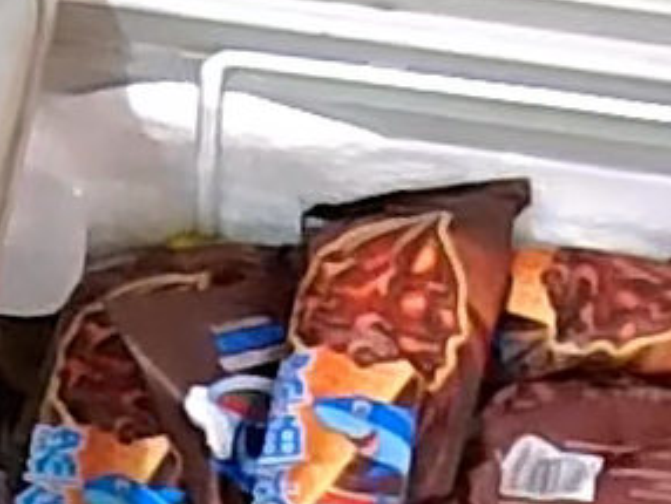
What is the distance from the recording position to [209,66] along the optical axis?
0.62 m

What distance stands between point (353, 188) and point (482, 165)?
0.06m

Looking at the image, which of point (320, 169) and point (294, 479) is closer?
point (294, 479)

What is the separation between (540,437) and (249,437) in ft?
0.37

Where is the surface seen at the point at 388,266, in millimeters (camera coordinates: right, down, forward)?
(21, 6, 621)

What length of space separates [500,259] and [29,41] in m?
0.21

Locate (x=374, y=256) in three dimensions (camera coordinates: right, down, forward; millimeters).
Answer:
(15, 2, 623)

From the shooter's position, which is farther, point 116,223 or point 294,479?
point 116,223

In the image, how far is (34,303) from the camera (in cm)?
63.5

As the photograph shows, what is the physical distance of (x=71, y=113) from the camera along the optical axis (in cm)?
64.2

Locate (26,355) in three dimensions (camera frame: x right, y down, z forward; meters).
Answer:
(-0.137, 0.046, 0.665)

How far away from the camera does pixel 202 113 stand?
24.65 inches

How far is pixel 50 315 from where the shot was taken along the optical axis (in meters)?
0.65

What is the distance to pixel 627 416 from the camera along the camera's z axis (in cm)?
61.3

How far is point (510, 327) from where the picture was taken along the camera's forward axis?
64.2cm

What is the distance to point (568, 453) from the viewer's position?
0.61 metres

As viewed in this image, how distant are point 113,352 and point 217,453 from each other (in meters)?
0.07

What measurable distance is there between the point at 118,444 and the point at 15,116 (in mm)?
149

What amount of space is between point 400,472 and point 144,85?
190 millimetres

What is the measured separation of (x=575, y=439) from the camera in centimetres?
61.4
